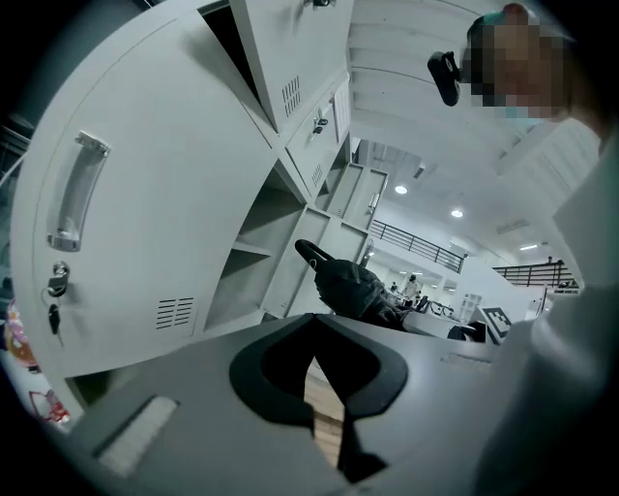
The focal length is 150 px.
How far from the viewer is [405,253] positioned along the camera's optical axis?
16.457ft

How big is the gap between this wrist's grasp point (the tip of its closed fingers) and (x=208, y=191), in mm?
212

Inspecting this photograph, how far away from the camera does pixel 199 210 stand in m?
0.17

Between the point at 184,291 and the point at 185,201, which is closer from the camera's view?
the point at 185,201

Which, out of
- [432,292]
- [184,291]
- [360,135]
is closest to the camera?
[184,291]

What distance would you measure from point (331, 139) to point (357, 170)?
1.284 ft

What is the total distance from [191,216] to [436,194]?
601.6 centimetres

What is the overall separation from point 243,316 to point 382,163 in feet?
16.82

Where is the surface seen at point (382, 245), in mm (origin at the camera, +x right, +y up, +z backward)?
(2729, 34, -5209)

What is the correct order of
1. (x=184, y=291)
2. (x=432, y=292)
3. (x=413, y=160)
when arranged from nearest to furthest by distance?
1. (x=184, y=291)
2. (x=413, y=160)
3. (x=432, y=292)

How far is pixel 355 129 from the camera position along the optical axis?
1239mm

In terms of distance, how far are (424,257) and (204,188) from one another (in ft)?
21.59

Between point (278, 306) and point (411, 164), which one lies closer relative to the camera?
point (278, 306)

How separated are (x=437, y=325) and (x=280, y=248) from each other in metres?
0.48

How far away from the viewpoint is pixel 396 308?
0.16 metres

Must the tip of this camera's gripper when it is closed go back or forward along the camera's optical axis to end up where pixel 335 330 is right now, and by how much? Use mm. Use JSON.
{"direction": "back", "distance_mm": 30}

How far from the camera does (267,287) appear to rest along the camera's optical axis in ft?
1.67

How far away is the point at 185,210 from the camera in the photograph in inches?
6.09

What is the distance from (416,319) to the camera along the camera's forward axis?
13.7 cm

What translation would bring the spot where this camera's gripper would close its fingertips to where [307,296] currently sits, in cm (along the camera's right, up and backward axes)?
(-2.0, -11.9, -37.1)

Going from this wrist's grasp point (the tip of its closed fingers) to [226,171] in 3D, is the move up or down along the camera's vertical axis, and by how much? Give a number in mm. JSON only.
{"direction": "up", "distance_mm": 166}

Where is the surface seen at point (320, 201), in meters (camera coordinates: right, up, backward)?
(0.058, 0.264, -0.822)

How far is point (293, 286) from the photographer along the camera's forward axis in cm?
49.1

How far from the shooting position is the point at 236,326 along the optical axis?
1.198 ft

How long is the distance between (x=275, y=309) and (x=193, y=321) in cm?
29.6

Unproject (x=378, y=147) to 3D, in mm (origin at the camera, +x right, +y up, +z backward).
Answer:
(1947, 2831, -3491)

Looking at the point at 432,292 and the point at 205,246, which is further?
the point at 432,292
